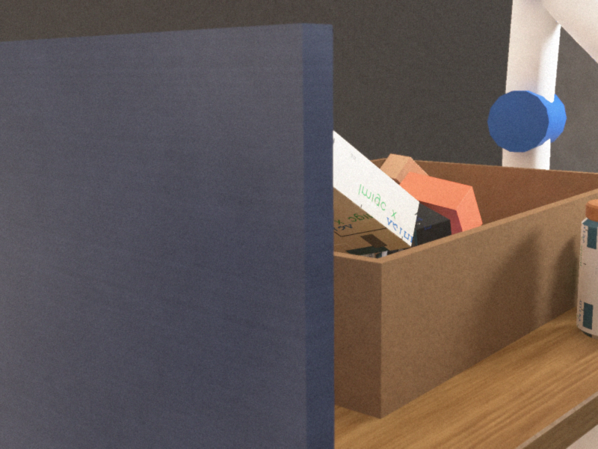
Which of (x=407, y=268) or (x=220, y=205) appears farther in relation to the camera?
(x=407, y=268)

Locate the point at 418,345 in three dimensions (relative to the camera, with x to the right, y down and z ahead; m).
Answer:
(0.095, 0.095, 0.656)

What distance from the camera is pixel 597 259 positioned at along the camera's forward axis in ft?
2.562

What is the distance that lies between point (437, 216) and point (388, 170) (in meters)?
0.163

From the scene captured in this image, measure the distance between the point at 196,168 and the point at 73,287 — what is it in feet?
0.472

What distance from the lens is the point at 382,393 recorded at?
622 millimetres

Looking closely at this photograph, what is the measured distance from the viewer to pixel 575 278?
2.952ft

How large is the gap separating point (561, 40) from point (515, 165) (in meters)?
1.025

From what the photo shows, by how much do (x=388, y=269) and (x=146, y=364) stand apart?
0.706 feet

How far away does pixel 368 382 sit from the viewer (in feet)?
2.054

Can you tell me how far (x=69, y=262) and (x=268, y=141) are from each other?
18.9 centimetres

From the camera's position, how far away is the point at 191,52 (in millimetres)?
400

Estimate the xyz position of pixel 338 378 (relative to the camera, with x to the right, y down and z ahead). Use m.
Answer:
(0.031, 0.119, 0.645)

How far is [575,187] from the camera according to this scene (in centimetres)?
110.5

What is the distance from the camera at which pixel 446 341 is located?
2.265ft

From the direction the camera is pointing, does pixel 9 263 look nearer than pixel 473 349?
Yes

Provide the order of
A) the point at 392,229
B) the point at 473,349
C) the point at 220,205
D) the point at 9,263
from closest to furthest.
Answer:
the point at 220,205 < the point at 9,263 < the point at 473,349 < the point at 392,229

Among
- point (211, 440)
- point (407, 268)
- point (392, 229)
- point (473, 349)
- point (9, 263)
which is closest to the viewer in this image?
point (211, 440)

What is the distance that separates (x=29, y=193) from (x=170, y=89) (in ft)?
0.521

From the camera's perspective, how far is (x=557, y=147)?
7.336ft

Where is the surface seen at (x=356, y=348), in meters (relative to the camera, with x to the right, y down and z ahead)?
(0.043, 0.094, 0.629)

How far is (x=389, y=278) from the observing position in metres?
0.612
